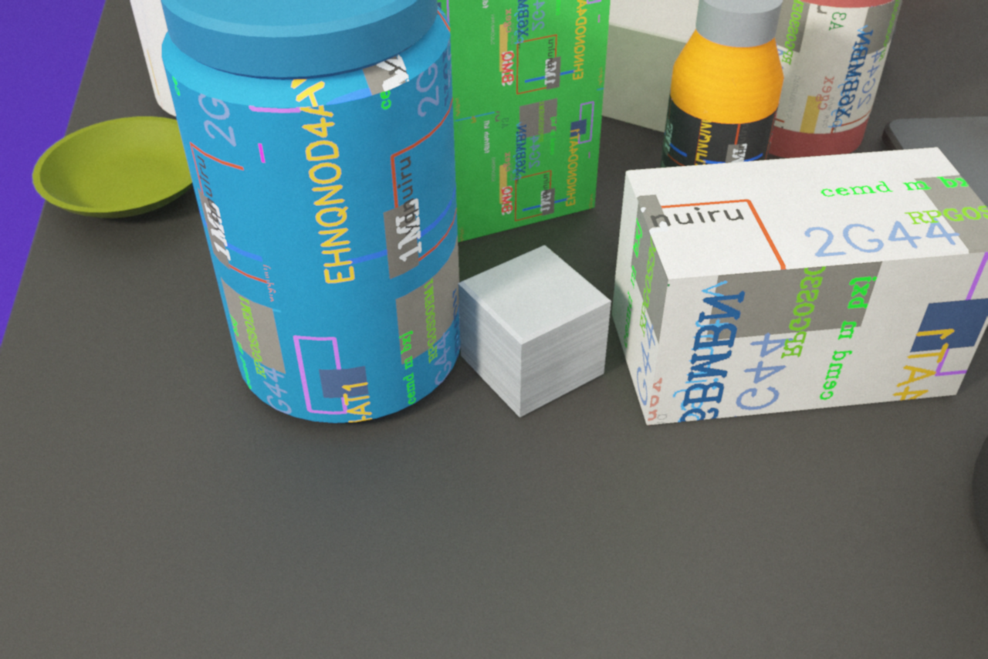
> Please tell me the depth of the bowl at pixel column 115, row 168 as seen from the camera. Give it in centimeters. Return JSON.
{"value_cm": 46.0}
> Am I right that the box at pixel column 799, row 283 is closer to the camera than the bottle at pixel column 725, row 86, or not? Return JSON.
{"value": true}
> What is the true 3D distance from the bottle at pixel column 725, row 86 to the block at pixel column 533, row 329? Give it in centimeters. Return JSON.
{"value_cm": 12.3}
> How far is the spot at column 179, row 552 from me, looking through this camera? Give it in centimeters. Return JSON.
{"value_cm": 31.1}
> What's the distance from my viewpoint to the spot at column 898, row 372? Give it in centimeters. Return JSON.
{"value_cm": 34.6}
